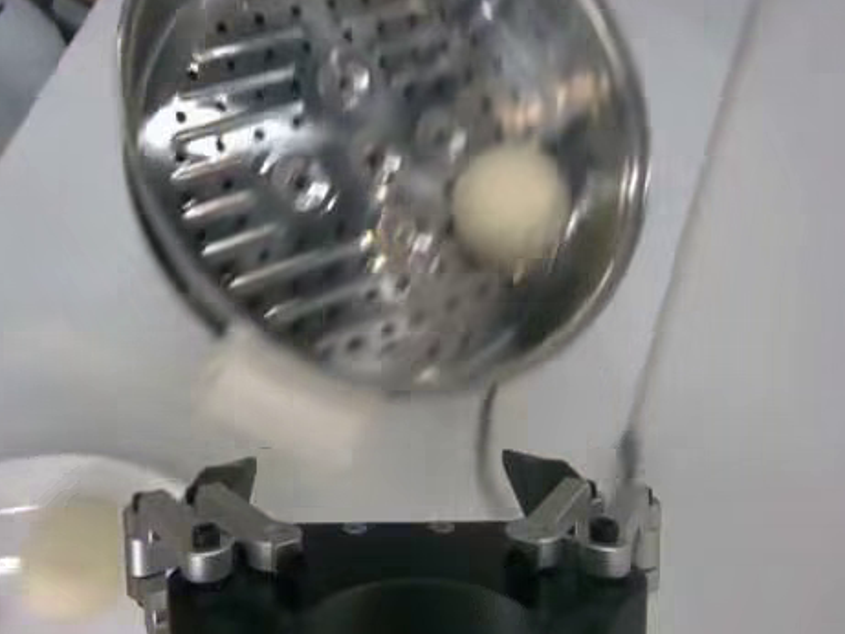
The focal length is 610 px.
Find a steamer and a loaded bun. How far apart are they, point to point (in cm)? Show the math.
Steamer: at (380, 173), depth ≈ 37.8 cm
Loaded bun: at (508, 200), depth ≈ 36.0 cm
Difference in the image plane ≈ 7.9 cm
Depth difference = 37.8 − 36.0 = 1.8 cm
Distance = √(difference in the image plane² + depth difference²) = √(7.9² + 1.8²) = 8.1 cm
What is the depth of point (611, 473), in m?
0.56
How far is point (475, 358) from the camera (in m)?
0.36
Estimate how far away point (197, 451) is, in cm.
47.0
